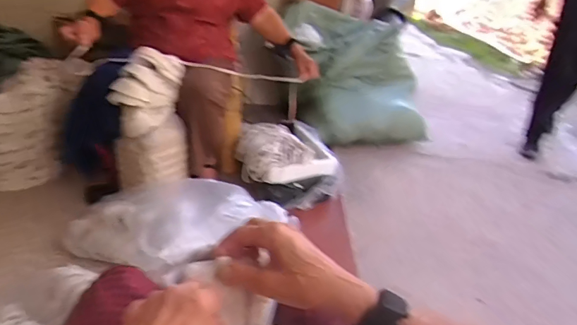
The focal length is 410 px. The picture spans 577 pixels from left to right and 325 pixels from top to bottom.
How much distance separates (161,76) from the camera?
3.659 feet

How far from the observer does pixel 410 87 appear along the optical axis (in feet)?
5.78

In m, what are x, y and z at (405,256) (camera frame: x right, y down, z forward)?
(0.362, 0.292, 1.257)

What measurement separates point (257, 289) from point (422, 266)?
3.269 feet

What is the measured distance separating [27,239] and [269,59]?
43.30 inches

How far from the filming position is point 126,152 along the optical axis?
1148 mm

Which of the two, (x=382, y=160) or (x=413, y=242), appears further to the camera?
(x=382, y=160)

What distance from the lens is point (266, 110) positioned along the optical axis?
1756mm

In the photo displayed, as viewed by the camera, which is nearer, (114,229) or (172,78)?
(114,229)

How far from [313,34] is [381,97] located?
393 mm

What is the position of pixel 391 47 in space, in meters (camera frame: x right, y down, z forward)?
(0.425, -0.472, 1.667)

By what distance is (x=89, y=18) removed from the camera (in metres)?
1.25

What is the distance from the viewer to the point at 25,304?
0.78 meters

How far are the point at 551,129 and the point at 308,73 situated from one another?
1.81 metres

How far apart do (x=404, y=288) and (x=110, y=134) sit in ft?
3.15

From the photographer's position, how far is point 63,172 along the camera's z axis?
4.837 ft

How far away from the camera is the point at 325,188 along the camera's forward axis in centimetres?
139.2

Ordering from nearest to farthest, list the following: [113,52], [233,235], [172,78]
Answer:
[233,235], [172,78], [113,52]

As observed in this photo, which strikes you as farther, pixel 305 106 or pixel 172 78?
pixel 305 106

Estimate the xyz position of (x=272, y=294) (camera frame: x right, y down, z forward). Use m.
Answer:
(-0.015, 0.122, 0.373)

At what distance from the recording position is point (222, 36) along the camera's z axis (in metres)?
1.37

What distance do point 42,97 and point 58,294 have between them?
0.77 metres

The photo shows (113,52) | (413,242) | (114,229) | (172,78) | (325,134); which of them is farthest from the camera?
(325,134)
